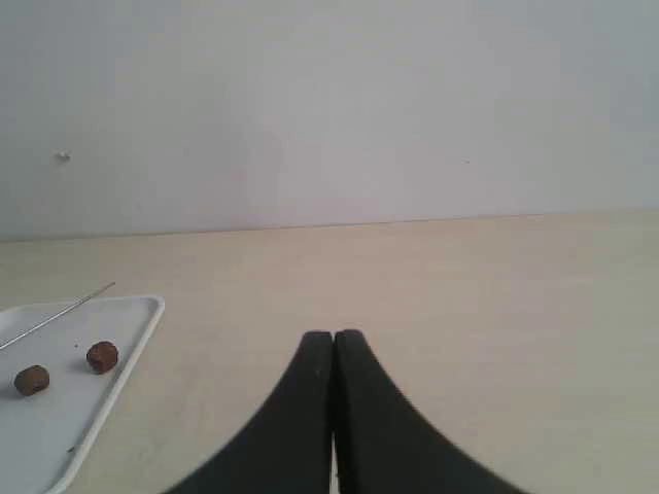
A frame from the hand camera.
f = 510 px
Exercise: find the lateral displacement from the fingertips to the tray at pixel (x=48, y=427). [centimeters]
Should be 21.4 centimeters left.
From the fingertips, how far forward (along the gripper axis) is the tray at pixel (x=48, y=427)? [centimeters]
Roughly 21.8 centimeters ahead of the tips.
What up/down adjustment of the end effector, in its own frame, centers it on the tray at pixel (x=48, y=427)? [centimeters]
Should be 21.0 centimeters down.
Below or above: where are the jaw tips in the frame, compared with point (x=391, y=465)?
The jaw tips appear above point (x=391, y=465) in the frame.
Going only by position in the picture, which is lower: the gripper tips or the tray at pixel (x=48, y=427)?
In the picture, the tray at pixel (x=48, y=427) appears lower than the gripper tips.
